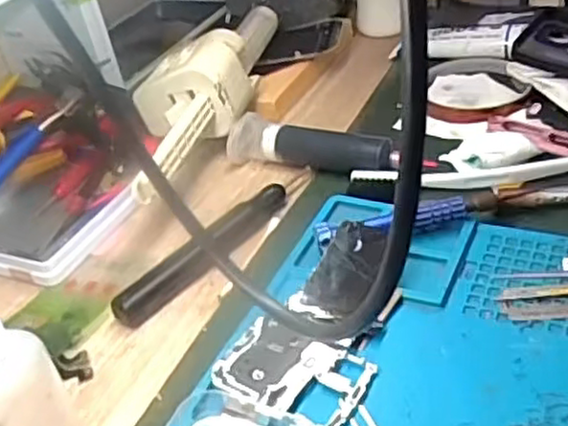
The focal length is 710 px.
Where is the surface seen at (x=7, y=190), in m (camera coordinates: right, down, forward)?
(-0.183, -0.015, 0.485)

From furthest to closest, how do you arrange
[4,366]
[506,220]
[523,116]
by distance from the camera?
[523,116], [506,220], [4,366]

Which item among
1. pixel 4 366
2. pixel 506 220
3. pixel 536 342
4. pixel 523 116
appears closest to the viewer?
pixel 4 366

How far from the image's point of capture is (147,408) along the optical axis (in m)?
0.326

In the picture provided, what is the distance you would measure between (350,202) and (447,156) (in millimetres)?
77

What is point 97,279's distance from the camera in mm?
407

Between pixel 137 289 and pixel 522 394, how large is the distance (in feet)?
0.638

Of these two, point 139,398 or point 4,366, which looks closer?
point 4,366

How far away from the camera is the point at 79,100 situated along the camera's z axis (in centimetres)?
49.4

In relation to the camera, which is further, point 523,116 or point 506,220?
point 523,116

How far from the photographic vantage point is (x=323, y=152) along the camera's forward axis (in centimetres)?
45.0

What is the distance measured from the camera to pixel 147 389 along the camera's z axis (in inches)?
13.36

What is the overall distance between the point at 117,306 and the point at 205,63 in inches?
6.77

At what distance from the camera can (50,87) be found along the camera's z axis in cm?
52.3

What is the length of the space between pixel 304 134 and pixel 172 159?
0.087 m

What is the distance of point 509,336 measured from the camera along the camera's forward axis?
31.9 cm

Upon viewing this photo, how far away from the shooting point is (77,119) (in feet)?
1.614

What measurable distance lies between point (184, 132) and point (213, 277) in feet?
0.312

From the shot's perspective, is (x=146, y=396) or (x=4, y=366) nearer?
(x=4, y=366)

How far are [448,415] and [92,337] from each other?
0.596ft

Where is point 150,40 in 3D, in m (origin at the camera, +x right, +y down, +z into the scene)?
(-0.124, -0.162, 0.668)

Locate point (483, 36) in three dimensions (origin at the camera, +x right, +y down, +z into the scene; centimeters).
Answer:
(15.3, -13.5, 53.0)

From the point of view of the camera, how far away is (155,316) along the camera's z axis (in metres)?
0.376
